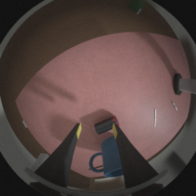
end effector lateral offset to the battery at 106,125: 18mm to the right
the battery at 106,125 along-axis offset from the gripper tips: 24mm
L/R of the driver bit at 155,117 w.r.t. gripper: Right
viewer distance to the driver bit at 155,117: 161mm
